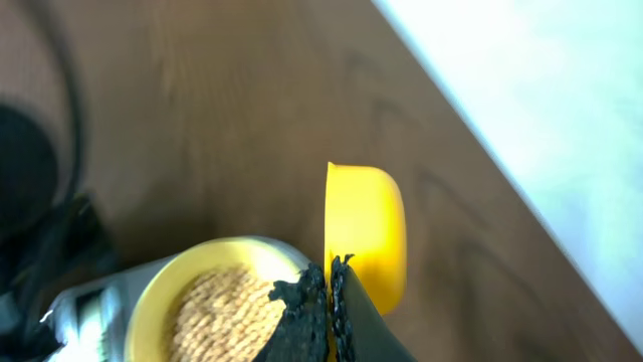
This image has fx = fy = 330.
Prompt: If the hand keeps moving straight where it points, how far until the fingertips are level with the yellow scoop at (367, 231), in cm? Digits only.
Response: 2.2

